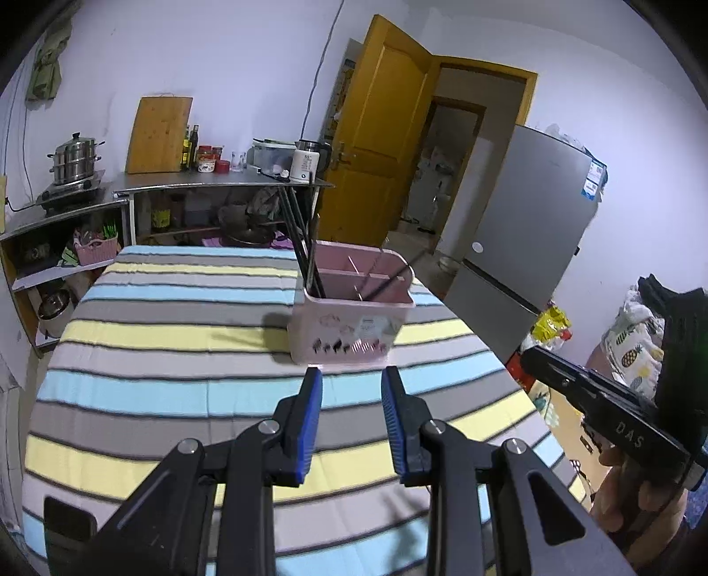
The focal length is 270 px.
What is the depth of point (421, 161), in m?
3.387
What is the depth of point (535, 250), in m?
1.004
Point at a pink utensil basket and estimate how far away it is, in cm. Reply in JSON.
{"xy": [337, 328], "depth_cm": 33.6}
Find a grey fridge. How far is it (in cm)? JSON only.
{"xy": [542, 207], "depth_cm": 92.6}
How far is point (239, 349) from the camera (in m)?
0.341
